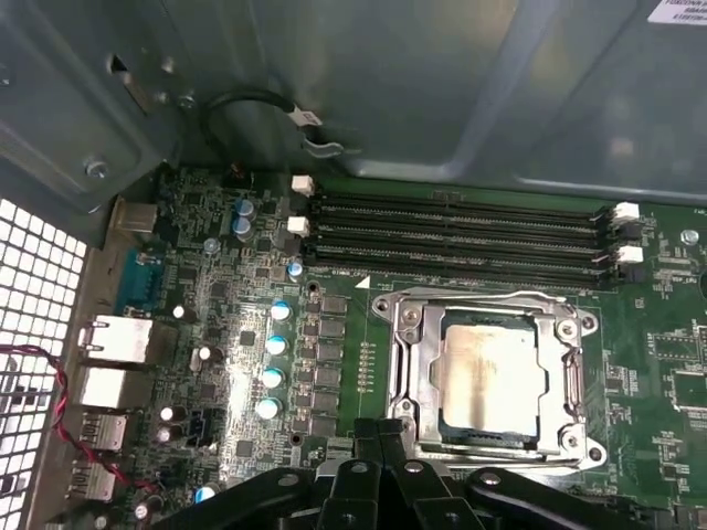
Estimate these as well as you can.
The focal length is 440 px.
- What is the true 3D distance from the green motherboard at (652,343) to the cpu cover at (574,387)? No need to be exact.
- Around 5 cm, point to point.
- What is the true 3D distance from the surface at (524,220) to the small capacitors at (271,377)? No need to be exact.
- Around 14 cm, point to point.
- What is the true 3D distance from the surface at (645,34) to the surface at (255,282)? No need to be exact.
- Around 17 cm, point to point.
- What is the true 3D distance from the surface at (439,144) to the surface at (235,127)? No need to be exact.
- Around 9 cm, point to point.
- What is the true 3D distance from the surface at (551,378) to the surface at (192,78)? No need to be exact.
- Around 18 cm, point to point.
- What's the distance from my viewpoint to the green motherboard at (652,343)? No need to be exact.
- I'd say 20 cm.
